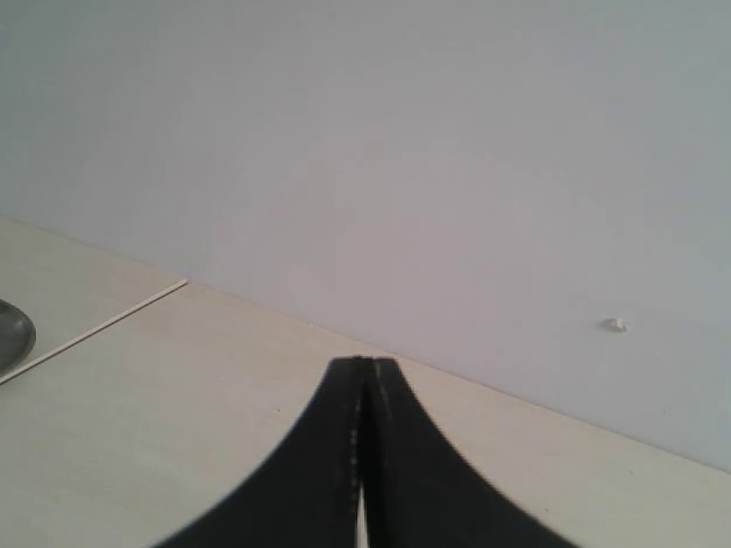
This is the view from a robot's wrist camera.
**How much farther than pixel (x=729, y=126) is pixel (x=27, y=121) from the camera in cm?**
18.2 cm farther.

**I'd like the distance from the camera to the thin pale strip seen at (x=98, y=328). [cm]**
Somewhere near 56.9 cm.

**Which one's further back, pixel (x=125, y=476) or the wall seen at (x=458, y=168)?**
The wall seen at (x=458, y=168) is deeper.

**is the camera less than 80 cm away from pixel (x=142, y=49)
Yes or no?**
Yes

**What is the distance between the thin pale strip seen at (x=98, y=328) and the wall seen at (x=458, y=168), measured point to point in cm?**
Close to 39.2 cm.

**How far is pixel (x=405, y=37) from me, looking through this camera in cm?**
The depth is 54.6 cm.

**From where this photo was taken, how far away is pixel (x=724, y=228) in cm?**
About 54.2 cm from the camera.

